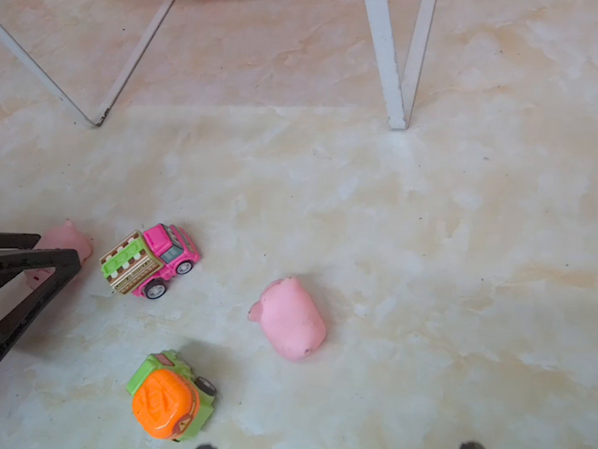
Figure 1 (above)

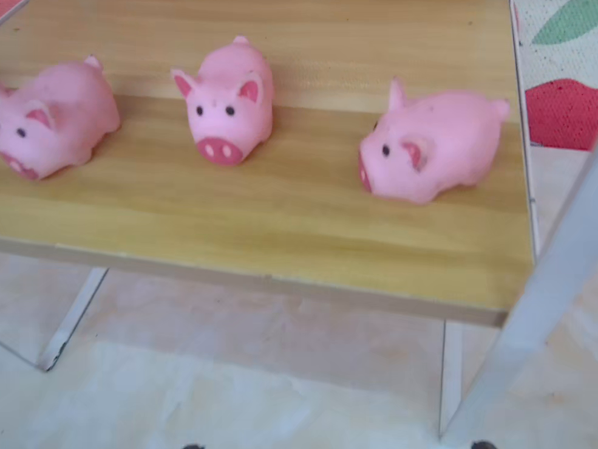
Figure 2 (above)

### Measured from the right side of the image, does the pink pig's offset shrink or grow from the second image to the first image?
grow

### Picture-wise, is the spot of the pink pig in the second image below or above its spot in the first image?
above

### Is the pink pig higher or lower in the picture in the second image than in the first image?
higher

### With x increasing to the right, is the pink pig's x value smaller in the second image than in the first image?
no

